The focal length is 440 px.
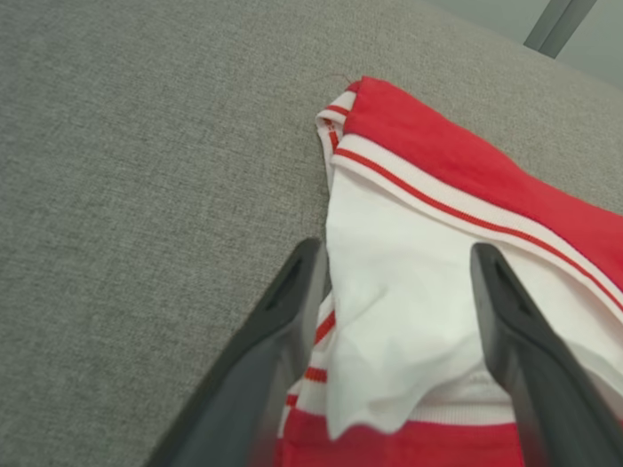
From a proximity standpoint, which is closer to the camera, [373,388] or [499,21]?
[373,388]

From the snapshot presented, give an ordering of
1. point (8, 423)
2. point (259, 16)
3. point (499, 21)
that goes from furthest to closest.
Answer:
point (499, 21) > point (259, 16) > point (8, 423)

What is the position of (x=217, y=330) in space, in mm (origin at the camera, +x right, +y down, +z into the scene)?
(-29, 31, 144)

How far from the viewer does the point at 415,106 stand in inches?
8.59

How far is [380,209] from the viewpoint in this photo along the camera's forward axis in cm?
18.5

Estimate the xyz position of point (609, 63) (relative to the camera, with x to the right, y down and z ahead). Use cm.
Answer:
(47.7, -27.7, 63.2)

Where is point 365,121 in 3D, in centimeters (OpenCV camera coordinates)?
(2.6, -5.3, 20.3)

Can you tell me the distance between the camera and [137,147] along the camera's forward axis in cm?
17.6

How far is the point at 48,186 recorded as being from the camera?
0.159 metres

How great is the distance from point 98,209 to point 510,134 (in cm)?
21.2

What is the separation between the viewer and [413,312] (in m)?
0.156

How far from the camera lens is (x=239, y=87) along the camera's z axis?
21.0 centimetres

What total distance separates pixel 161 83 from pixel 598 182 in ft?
0.792

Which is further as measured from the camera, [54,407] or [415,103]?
[415,103]

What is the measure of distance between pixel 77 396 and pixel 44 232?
0.177ft

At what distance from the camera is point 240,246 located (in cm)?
16.3

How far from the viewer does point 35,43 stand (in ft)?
0.645

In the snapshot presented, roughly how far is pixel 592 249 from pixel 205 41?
218mm

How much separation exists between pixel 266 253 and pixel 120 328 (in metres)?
0.051

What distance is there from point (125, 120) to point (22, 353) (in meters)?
0.093

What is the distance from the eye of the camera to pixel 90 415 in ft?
0.415

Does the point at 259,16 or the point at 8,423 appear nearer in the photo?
the point at 8,423

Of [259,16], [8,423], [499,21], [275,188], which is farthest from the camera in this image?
[499,21]
